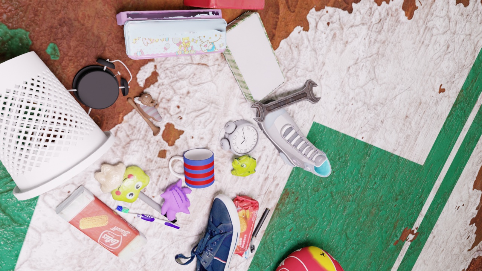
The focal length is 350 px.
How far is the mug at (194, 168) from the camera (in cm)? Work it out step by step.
Edges: (168, 167), (214, 167)
Real size across the view ≈ 11.3 cm
Size in pixels = 214 - 168 = 46 px
Distance = focal length · real size / size in pixels = 350 · 11.3 / 46 = 86.0 cm
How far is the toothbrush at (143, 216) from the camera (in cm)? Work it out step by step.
Edges: (116, 207), (179, 227)
Real size across the view ≈ 16.9 cm
Size in pixels = √((179 - 116)² + (227 - 207)²) = 66 px
Distance = focal length · real size / size in pixels = 350 · 16.9 / 66 = 89.6 cm
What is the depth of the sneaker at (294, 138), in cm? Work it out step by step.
Edges: (268, 113), (326, 177)
Real size across the view ≈ 23.4 cm
Size in pixels = √((326 - 268)² + (177 - 113)²) = 86 px
Distance = focal length · real size / size in pixels = 350 · 23.4 / 86 = 95.2 cm
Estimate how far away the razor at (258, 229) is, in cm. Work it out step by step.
Edges: (266, 207), (250, 251)
Real size across the view ≈ 14.5 cm
Size in pixels = √((266 - 250)² + (251 - 207)²) = 47 px
Distance = focal length · real size / size in pixels = 350 · 14.5 / 47 = 108.0 cm
